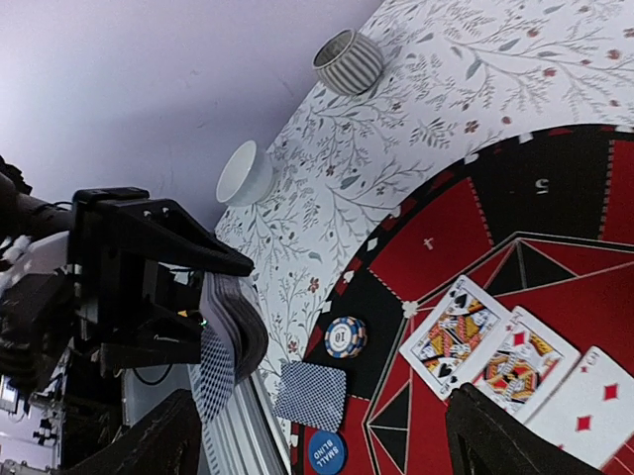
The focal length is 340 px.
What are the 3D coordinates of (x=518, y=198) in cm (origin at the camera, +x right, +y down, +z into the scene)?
(16.4, -3.1, 24.4)

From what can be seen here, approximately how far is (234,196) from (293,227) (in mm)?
115

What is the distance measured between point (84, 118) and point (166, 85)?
0.592ft

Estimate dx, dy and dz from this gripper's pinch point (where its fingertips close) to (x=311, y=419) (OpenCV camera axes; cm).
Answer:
(-0.8, 12.9, 20.8)

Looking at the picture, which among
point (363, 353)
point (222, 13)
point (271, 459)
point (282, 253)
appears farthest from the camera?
point (222, 13)

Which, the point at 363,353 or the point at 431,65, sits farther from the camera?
the point at 431,65

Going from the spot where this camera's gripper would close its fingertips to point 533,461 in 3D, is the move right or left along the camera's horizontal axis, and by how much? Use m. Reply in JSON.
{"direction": "right", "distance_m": 0.043}

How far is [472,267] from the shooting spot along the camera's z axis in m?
0.256

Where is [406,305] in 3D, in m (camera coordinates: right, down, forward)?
(0.078, 0.061, 0.289)

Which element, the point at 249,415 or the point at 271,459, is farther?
the point at 249,415

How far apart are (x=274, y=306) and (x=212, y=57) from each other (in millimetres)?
483

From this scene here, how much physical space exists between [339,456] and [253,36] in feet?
2.262

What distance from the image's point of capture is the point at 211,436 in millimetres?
420

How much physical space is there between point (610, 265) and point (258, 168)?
1.536ft

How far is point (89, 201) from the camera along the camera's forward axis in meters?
0.147

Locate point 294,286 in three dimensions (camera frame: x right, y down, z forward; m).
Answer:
(-0.030, 0.063, 0.419)

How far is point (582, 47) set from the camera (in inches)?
9.01

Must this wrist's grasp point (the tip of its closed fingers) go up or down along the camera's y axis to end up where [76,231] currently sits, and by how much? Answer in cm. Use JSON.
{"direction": "up", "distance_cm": 5.5}

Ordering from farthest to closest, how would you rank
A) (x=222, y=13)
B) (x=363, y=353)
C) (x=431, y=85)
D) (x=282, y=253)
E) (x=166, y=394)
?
(x=166, y=394) > (x=222, y=13) > (x=282, y=253) > (x=431, y=85) > (x=363, y=353)

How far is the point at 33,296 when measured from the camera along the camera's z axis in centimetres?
9.6

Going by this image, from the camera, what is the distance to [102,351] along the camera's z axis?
157mm

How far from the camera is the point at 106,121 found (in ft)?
1.806

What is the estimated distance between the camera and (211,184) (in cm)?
70.9

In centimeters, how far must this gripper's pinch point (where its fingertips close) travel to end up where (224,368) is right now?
6.5

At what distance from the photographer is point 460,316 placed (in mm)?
246

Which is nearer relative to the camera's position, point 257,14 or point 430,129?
point 430,129

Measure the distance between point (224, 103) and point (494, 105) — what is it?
20.34 inches
